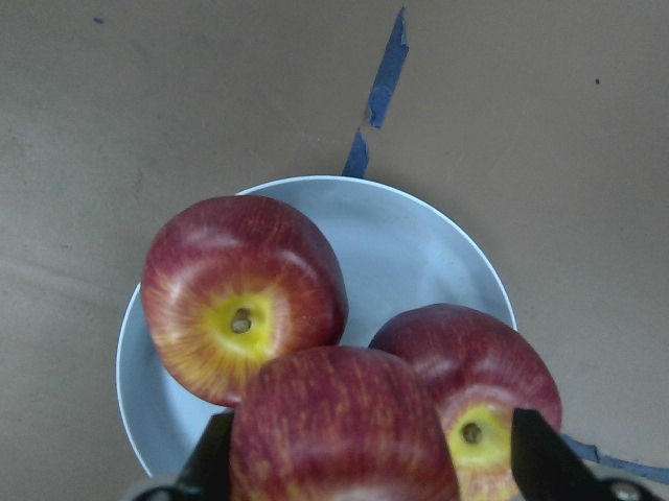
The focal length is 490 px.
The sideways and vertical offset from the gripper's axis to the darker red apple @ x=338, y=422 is 1.1 cm left and 2.2 cm up.
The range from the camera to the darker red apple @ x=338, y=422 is 11.5 cm.
